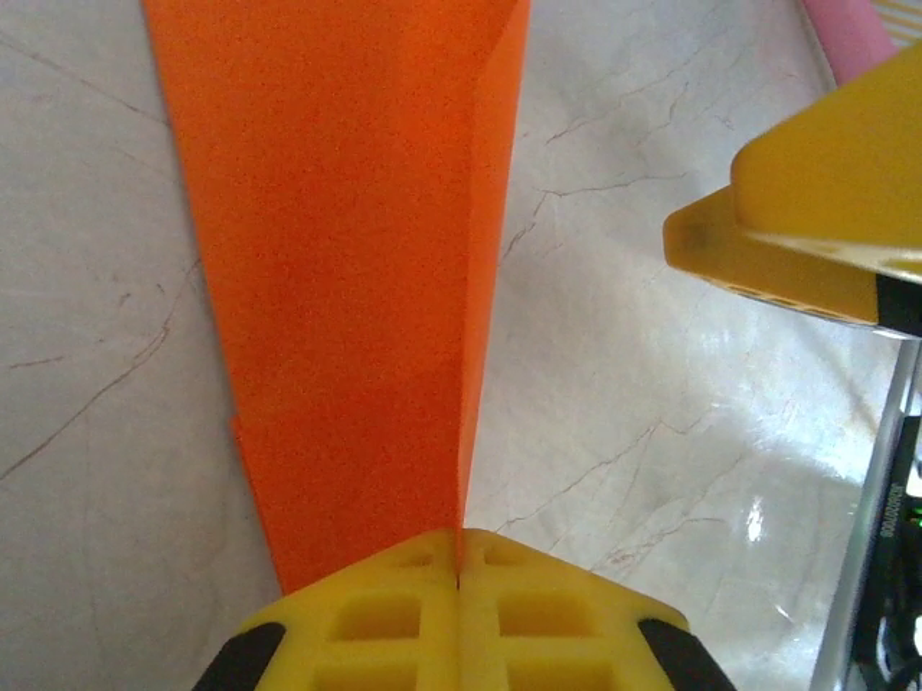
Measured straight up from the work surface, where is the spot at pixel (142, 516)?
0.000 meters

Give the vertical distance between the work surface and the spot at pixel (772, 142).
0.073 meters

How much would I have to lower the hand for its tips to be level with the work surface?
0.031 meters

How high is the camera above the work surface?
0.104 meters

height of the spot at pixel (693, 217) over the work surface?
0.027 meters

